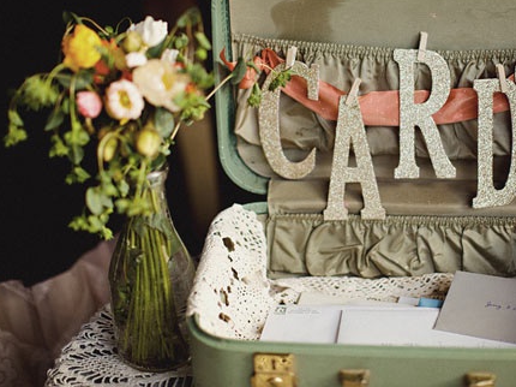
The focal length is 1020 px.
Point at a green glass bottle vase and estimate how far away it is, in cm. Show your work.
Location: (150, 286)
Edge pixels: (150, 370), (155, 171)
Apparent size = √((155 − 150)² + (370 − 171)²) = 199 px
Actual size ≈ 20.1 cm
Distance from the camera = focal length × actual size ÷ apparent size = 1020 × 20.1 ÷ 199 = 103.0 cm
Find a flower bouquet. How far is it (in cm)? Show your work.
Location: (127, 160)
Edge pixels: (109, 27), (153, 369)
Apparent size = √((153 − 109)² + (369 − 27)²) = 345 px
Actual size ≈ 32.2 cm
Distance from the camera = focal length × actual size ÷ apparent size = 1020 × 32.2 ÷ 345 = 95.2 cm
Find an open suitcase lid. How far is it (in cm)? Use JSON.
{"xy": [399, 21], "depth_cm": 115.0}
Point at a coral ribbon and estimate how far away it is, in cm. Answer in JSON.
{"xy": [448, 113], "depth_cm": 116.5}
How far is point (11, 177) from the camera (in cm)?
125.7
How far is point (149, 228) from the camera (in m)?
1.020
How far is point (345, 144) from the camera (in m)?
1.170
